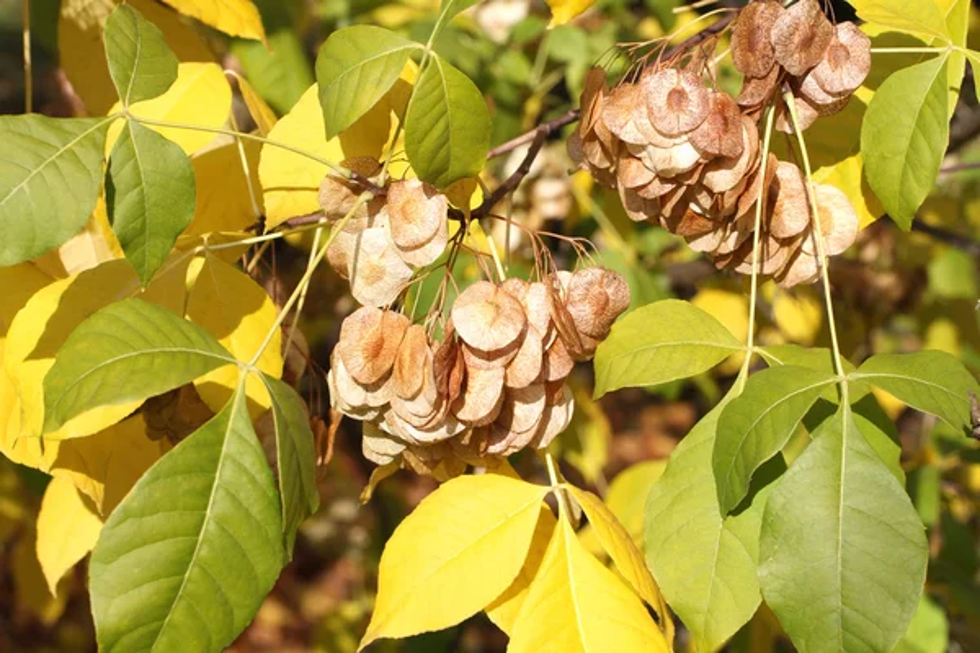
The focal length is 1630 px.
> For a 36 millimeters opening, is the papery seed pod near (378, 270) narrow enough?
Yes
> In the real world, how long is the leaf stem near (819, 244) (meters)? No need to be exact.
It's 0.09 meters long.
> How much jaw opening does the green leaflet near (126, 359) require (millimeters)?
25 millimeters wide.
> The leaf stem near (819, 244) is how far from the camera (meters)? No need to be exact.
The depth is 0.47 meters.
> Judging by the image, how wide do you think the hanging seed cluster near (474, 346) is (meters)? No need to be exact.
Maybe 0.08 meters.
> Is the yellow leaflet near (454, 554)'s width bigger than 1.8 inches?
No
